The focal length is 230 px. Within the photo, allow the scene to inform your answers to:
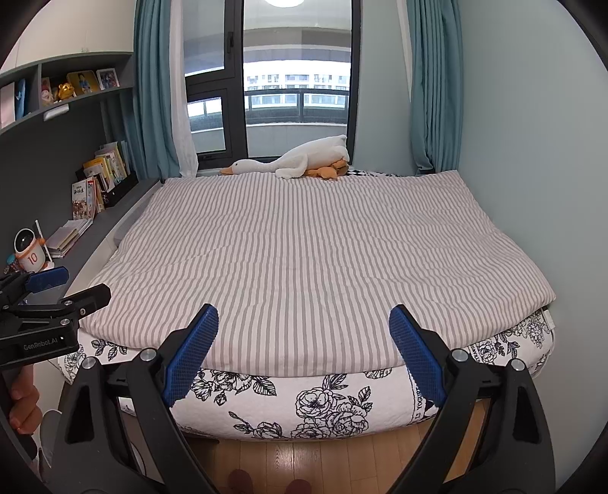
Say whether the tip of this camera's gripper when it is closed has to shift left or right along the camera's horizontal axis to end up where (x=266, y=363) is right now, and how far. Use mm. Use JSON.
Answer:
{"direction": "left", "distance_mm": 87}

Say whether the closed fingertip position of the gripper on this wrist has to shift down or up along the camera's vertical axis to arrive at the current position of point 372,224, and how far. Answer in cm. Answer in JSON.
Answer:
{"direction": "up", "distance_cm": 12.4}

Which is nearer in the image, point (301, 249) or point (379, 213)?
point (301, 249)

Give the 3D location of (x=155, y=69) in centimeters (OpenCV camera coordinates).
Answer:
(-87.6, -103.9, 87.4)

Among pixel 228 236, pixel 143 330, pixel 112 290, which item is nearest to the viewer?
pixel 143 330

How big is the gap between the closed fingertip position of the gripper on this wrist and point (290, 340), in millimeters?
444

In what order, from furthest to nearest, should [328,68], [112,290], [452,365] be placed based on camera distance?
[328,68]
[112,290]
[452,365]

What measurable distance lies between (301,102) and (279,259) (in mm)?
1159

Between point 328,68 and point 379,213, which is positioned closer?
point 379,213

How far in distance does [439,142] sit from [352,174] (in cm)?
62.2

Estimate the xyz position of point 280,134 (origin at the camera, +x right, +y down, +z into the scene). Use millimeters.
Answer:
(-159, -767, 1499)

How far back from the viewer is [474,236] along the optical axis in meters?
0.876

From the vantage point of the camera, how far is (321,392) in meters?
0.470

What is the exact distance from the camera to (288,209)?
3.453ft

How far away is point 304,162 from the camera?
1.258 metres

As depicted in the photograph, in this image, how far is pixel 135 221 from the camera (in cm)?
92.6

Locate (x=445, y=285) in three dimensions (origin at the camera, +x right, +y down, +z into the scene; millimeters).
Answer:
(472, 137, 670)

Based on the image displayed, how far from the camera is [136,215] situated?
1.008 meters

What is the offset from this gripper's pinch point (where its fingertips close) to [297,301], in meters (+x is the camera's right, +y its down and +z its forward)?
(-0.018, 0.121, 0.512)

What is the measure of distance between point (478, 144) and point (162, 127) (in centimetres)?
188.9

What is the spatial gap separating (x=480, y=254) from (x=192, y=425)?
1159mm

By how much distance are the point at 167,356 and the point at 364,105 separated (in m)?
1.617

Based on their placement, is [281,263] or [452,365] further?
[281,263]

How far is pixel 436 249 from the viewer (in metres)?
0.834

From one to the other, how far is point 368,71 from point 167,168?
4.724 ft

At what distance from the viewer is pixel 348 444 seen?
41.1 centimetres

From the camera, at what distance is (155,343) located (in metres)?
0.484
